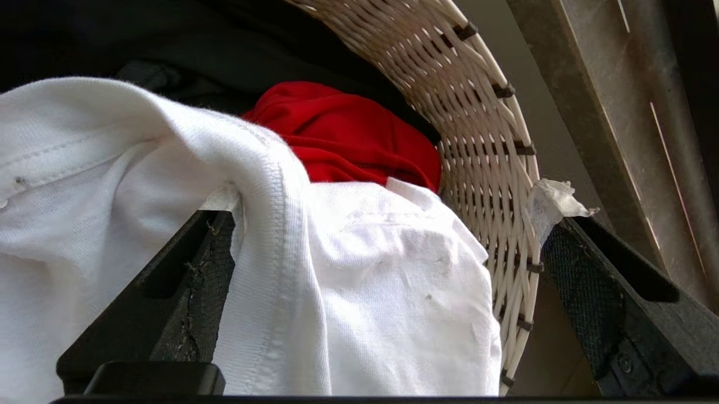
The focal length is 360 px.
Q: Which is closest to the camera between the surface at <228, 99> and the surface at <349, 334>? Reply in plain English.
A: Looking at the surface at <228, 99> and the surface at <349, 334>, what sits nearer the lens is the surface at <349, 334>.
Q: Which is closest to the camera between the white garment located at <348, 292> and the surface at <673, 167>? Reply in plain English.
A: Looking at the white garment located at <348, 292> and the surface at <673, 167>, what sits nearer the lens is the white garment located at <348, 292>.
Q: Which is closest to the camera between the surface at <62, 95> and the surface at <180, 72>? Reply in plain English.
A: Looking at the surface at <62, 95> and the surface at <180, 72>, what sits nearer the lens is the surface at <62, 95>.
